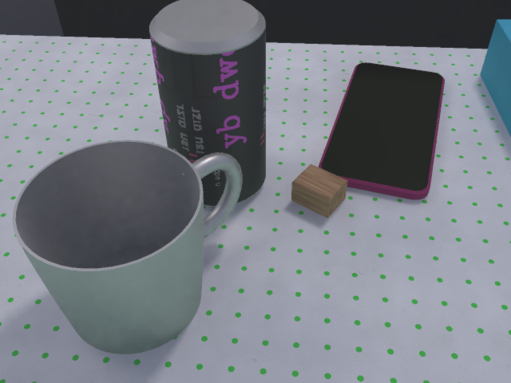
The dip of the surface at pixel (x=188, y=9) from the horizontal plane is 0 degrees.
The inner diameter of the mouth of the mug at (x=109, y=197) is 87 millimetres.
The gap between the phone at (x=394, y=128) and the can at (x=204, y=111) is 37 millimetres.
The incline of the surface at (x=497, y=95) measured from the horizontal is 90 degrees.
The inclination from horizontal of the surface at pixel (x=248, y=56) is 90 degrees.
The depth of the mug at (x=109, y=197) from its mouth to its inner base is 77 millimetres.
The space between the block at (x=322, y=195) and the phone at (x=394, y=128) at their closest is 6 millimetres.
